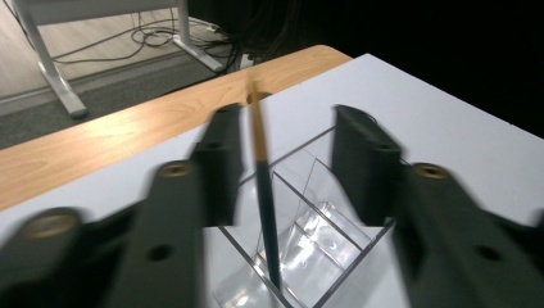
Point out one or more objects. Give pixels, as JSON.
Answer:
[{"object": "clear divided organizer", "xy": [313, 218]}, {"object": "upright dark pen", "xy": [264, 205]}]

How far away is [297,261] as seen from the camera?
0.212 m

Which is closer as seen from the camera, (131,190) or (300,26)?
(131,190)

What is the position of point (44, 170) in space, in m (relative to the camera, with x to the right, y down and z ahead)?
(-0.220, 0.016, 0.267)

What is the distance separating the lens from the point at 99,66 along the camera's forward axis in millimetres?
1536

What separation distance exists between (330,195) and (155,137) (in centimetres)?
20.4

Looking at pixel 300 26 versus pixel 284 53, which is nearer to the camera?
pixel 300 26

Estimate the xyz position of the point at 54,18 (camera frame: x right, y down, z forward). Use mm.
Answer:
(-985, -614, 1252)

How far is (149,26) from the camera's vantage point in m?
1.971

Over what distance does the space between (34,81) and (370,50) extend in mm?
1600

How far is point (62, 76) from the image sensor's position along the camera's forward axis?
1.426m

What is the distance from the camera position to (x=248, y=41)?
68.47 inches

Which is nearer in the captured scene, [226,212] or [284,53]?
[226,212]

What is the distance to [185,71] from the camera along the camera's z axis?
1.627 metres

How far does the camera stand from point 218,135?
9.5 centimetres

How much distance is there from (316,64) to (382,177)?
1.477 feet

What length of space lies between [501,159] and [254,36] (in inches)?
62.11

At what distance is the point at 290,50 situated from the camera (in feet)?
4.737
